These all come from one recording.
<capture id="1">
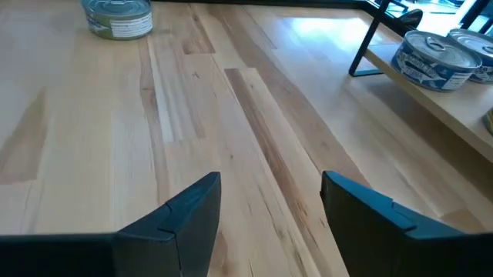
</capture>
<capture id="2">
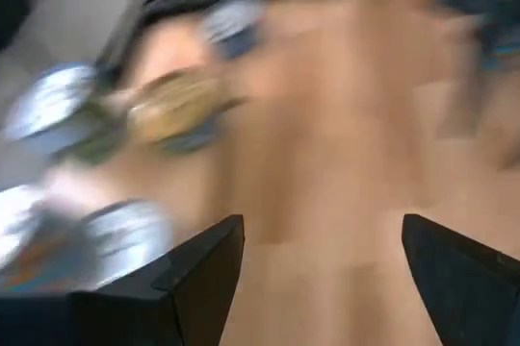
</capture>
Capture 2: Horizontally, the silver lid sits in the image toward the left.
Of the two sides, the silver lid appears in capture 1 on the right.
